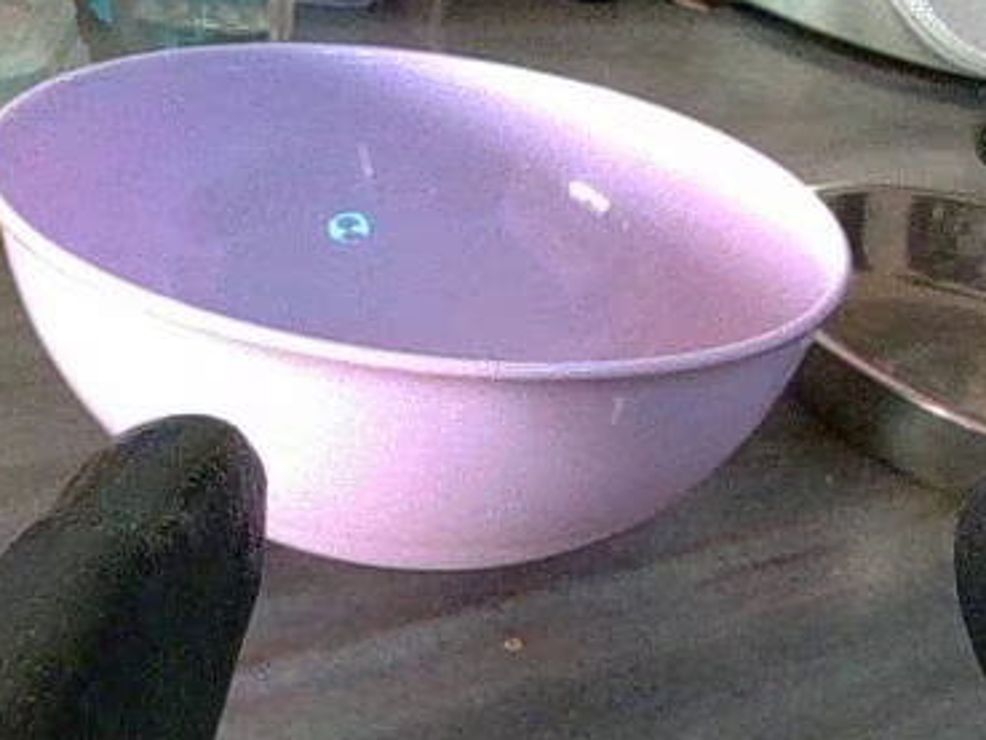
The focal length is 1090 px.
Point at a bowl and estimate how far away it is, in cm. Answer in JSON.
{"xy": [394, 295], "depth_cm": 24.3}
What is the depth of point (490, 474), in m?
0.151
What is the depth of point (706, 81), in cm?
52.6
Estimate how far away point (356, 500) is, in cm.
15.5
